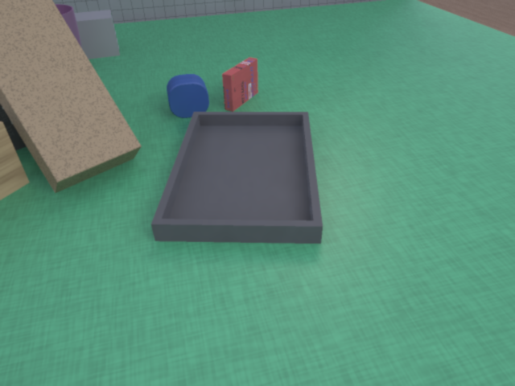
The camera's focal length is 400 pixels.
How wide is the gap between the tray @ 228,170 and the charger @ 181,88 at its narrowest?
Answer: 1.9 centimetres
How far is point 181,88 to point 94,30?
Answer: 24.5 centimetres
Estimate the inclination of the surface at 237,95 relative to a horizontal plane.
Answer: 90°
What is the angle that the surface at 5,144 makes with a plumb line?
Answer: 0°
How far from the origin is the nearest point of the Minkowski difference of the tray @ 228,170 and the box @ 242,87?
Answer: 3.1 centimetres
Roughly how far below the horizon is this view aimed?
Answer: 37°
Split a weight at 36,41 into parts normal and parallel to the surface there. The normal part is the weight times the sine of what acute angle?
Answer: 46°
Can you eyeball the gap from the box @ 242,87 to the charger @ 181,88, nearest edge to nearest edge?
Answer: 1.6 centimetres
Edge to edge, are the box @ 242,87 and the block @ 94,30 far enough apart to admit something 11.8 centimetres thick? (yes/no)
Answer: yes
